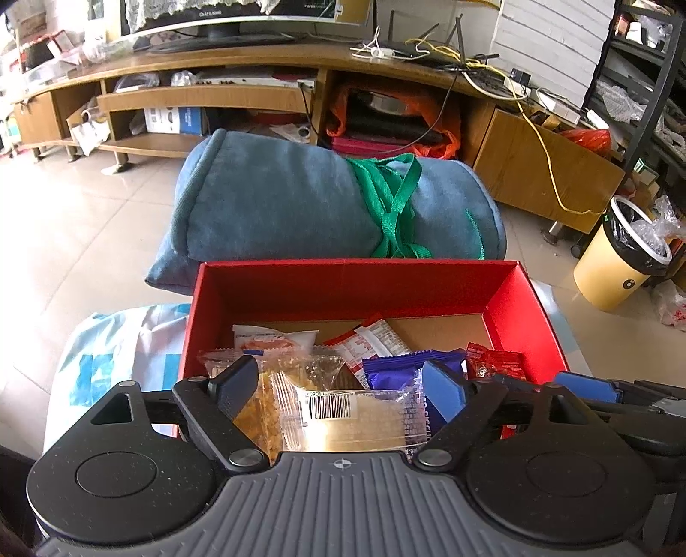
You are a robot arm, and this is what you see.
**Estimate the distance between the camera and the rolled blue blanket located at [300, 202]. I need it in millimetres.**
~285 millimeters.

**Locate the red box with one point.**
[343, 283]

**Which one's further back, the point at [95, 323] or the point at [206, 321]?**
The point at [95, 323].

